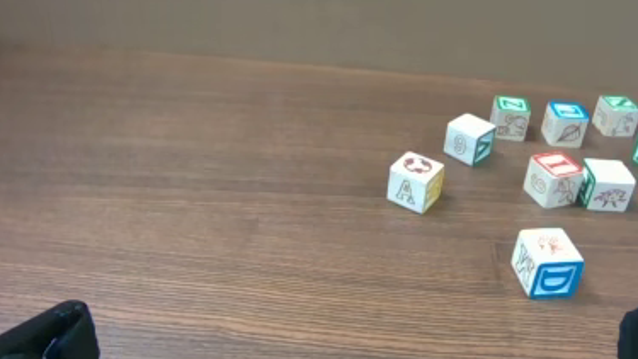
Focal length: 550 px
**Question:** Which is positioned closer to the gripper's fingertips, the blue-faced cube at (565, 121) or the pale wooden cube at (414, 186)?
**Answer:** The pale wooden cube

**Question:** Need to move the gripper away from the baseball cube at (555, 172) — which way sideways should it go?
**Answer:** Left

